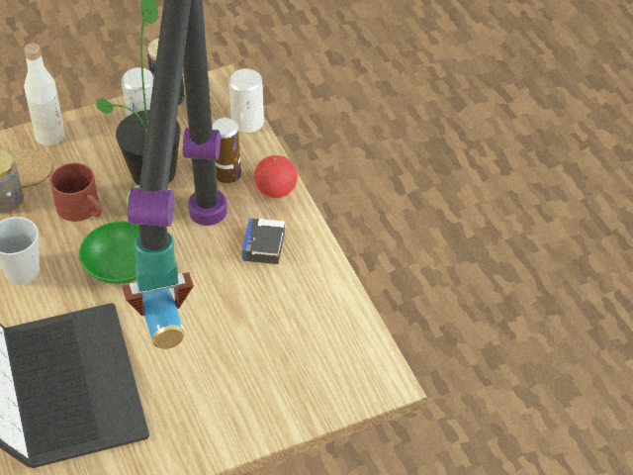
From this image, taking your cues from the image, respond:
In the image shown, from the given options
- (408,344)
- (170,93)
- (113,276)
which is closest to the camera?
(170,93)

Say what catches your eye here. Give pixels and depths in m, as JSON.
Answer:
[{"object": "can", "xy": [246, 100], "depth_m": 2.758}, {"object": "coaster", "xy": [32, 166], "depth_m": 2.767}]

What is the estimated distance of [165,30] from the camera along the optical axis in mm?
2162

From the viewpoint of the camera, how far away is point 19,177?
8.766 feet

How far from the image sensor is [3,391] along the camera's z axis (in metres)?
2.34

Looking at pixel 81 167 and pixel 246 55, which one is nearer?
pixel 81 167

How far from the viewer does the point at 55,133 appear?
2.79 m

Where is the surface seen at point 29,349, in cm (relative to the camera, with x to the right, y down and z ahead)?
(-50.6, 19.8, 245.7)

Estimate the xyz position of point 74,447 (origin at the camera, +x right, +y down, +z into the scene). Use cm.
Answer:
(-40.3, 35.0, 232.4)

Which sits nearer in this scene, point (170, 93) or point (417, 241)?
point (170, 93)

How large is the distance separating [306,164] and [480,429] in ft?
3.33

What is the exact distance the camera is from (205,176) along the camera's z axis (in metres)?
2.58

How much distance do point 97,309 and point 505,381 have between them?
1.37 metres

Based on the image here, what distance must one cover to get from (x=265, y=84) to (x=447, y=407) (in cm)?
128.7

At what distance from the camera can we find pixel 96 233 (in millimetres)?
2604

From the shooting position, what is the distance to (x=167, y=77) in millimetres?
2135

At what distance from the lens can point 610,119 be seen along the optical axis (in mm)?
4174

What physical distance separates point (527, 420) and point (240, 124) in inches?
45.84
